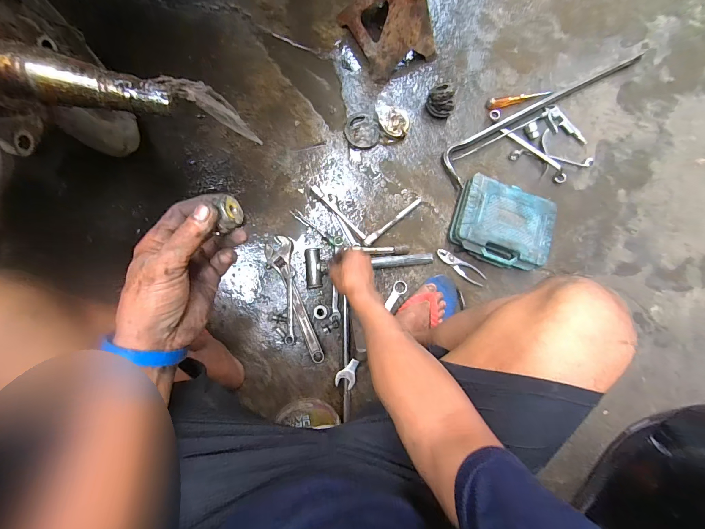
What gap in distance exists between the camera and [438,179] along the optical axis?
81.0 centimetres

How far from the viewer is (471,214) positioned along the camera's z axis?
29.78 inches

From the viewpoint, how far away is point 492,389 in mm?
372

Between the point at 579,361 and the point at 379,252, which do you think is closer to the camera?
the point at 579,361

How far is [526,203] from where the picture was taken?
2.565 feet

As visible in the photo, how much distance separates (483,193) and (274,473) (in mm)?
698

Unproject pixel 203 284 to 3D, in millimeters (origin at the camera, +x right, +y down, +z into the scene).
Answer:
(-143, 20, 307)

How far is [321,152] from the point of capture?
751mm

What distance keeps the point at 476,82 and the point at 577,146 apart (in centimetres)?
32.7

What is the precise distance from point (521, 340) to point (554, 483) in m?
0.691

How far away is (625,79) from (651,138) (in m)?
0.186

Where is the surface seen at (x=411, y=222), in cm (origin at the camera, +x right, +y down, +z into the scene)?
(14.6, -10.6, 79.6)

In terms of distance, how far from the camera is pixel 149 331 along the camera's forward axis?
0.254m

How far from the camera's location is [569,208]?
2.818 ft

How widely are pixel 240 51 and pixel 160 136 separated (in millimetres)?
269

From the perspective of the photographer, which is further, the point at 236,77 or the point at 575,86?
the point at 575,86

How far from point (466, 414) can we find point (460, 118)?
745 mm

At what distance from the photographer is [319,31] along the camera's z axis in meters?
0.769

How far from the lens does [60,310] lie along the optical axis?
0.926 feet

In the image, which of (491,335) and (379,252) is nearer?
(491,335)

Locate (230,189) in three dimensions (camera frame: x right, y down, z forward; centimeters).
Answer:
(-27.9, -17.3, 73.7)

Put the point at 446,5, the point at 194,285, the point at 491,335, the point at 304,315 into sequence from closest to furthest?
the point at 194,285 → the point at 491,335 → the point at 304,315 → the point at 446,5

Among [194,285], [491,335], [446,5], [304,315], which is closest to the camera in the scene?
[194,285]
